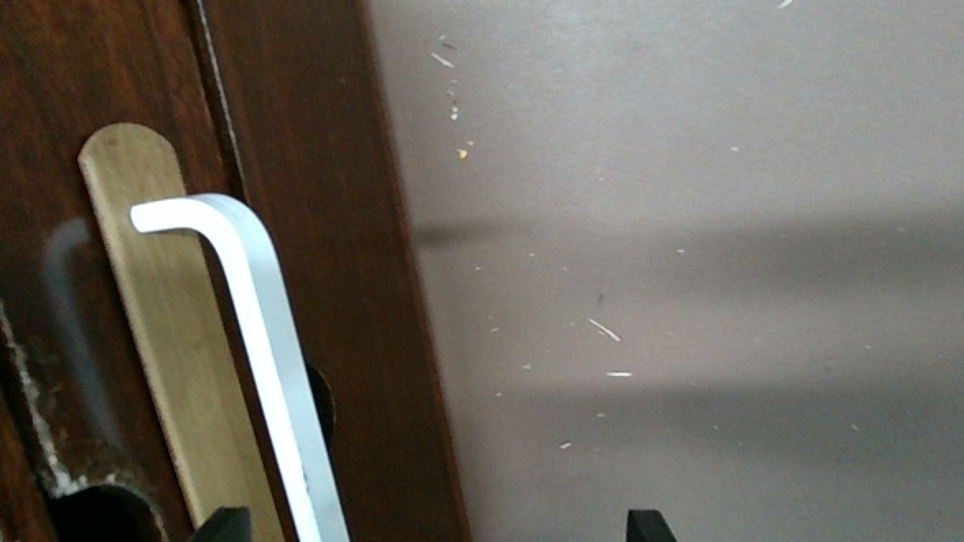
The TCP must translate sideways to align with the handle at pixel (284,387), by 3.9 centimetres to the left.
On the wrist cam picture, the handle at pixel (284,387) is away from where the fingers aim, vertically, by 3.8 centimetres up.
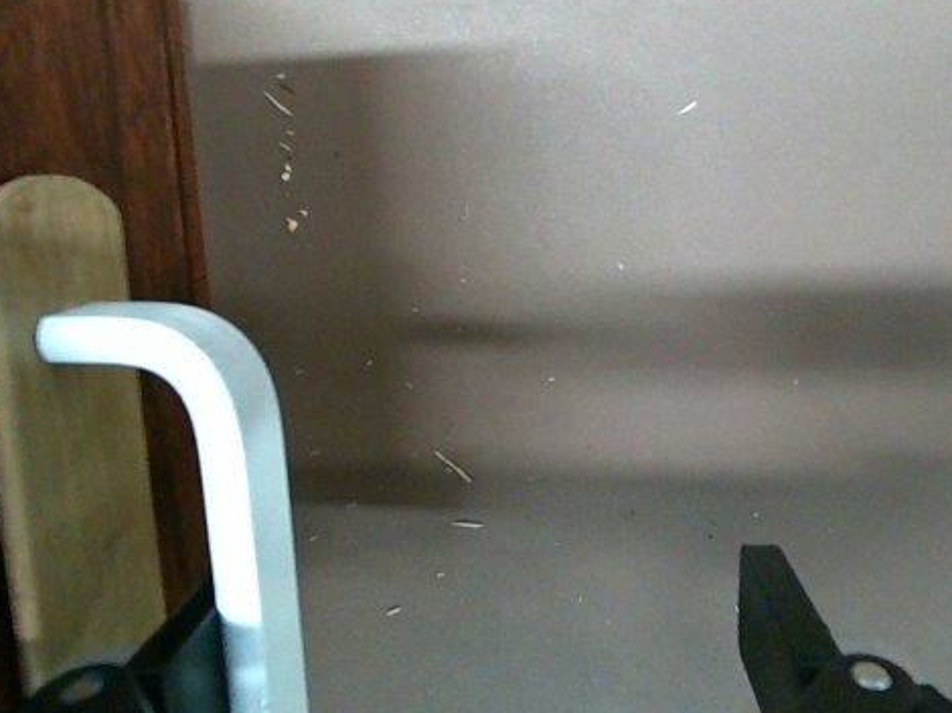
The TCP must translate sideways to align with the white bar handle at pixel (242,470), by 3.9 centimetres to the left.
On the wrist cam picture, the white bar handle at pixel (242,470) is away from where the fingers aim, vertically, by 3.6 centimetres up.
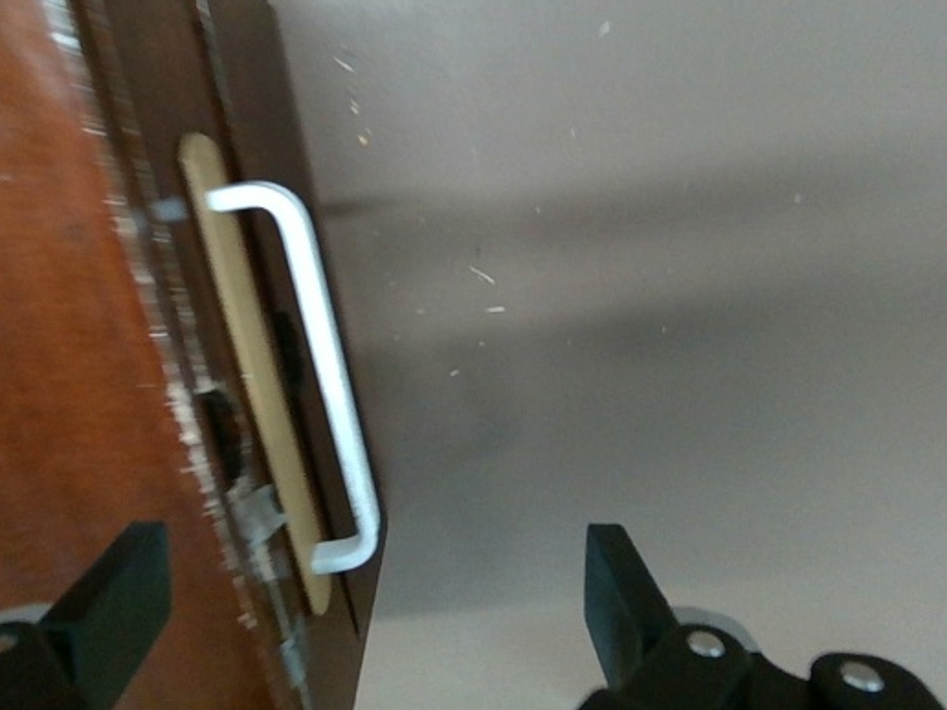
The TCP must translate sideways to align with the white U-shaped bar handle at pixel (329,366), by 2.4 centimetres to the left.
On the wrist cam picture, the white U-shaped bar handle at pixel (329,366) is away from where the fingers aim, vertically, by 2.3 centimetres up.
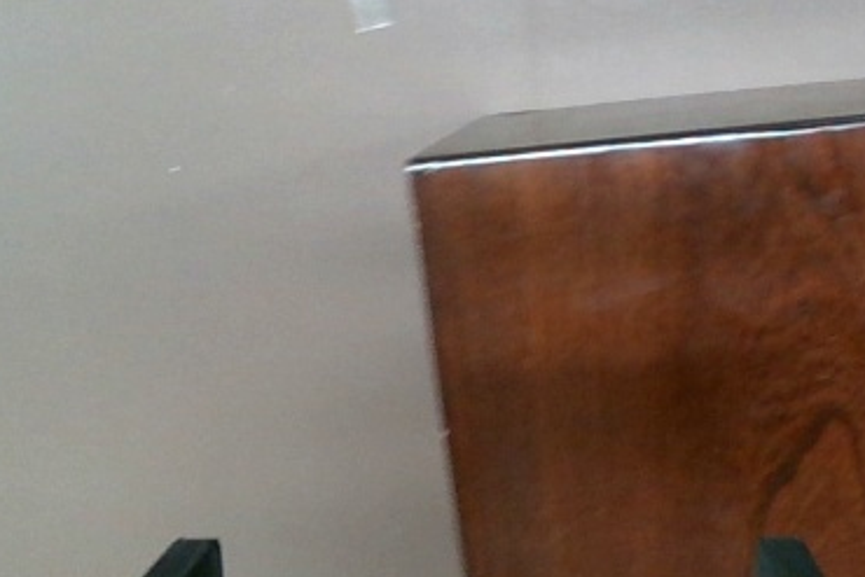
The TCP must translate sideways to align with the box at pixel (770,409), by 10.0 centimetres to the right.
